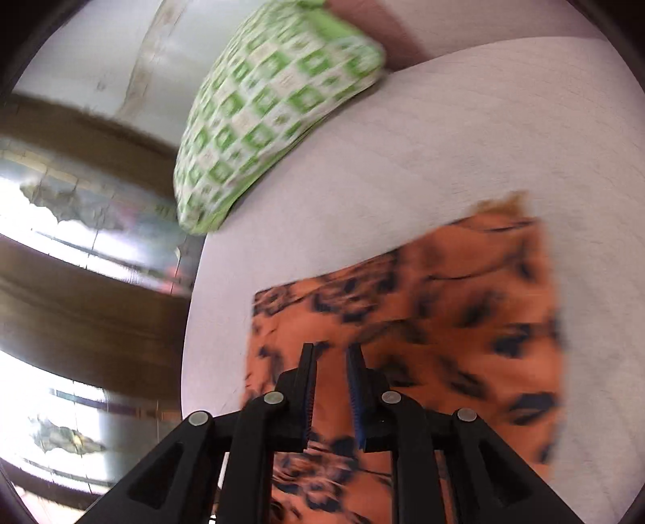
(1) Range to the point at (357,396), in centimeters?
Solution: about 8.1 cm
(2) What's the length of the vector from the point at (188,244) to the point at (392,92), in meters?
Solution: about 0.920 m
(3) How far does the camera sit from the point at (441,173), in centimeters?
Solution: about 17.2 cm
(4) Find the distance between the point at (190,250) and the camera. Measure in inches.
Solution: about 35.4 in
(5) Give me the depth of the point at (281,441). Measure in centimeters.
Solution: about 6.5 cm
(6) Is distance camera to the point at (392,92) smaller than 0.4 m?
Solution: yep
